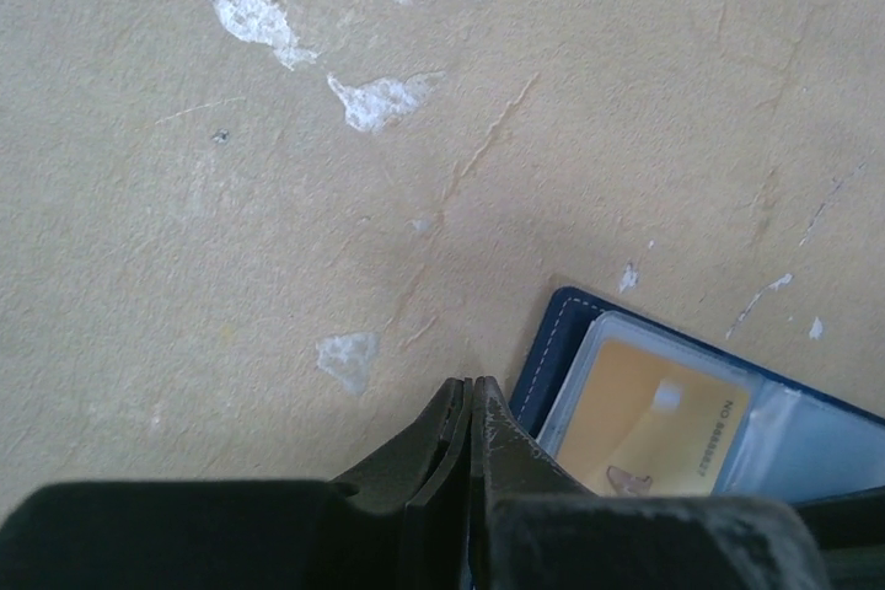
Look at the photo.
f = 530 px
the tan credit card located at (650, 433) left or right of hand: right
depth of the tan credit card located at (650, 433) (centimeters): 15
